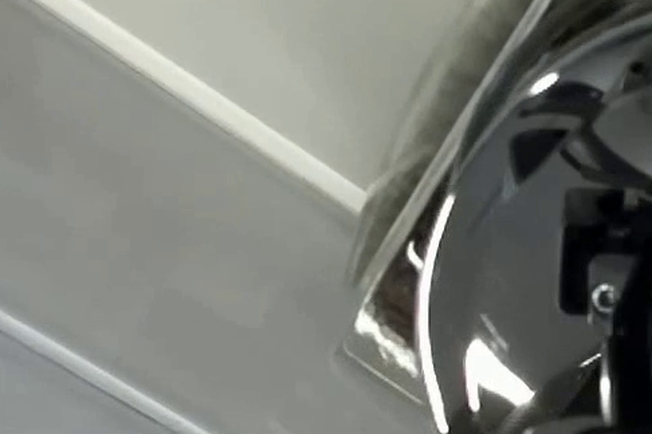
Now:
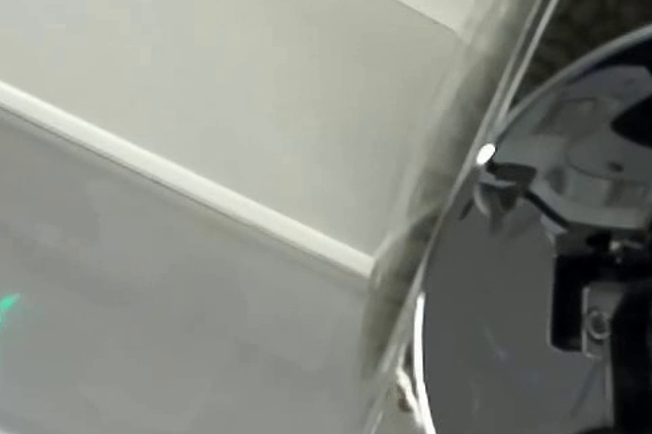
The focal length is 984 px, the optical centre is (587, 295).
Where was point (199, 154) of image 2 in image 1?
[203, 63]
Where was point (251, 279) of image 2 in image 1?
[236, 189]
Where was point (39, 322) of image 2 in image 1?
[24, 195]
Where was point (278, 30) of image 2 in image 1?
out of view
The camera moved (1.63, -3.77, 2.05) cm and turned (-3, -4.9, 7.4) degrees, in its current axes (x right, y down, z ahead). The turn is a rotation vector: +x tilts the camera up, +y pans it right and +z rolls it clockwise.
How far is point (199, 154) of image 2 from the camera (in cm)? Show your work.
In image 1: (203, 63)
Lens distortion: small
With the camera's turn undone = (203, 63) rotated by (3, 4.9, -7.4) degrees = (264, 61)
Disparity in y = 61 - 154 = -93 px
Pixels from centre = 61 - 295 = -234 px
Depth = (focal length * move down - pixels from centre * move ahead) / disparity = (984 * (-3.77) - (-234) * 2.05) / (-93) = (-3709.68 - (-479.7)) / (-93) = -3229.98 / (-93) = 34.7 cm
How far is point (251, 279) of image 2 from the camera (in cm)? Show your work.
In image 1: (236, 189)
Lens distortion: small
With the camera's turn undone = (236, 189) rotated by (3, 4.9, -7.4) degrees = (313, 180)
Disparity in y = 180 - 279 = -99 px
Pixels from centre = 180 - 295 = -115 px
Depth = (focal length * move down - pixels from centre * move ahead) / disparity = (984 * (-3.77) - (-115) * 2.05) / (-99) = (-3709.68 - (-235.75)) / (-99) = -3473.93 / (-99) = 35.1 cm
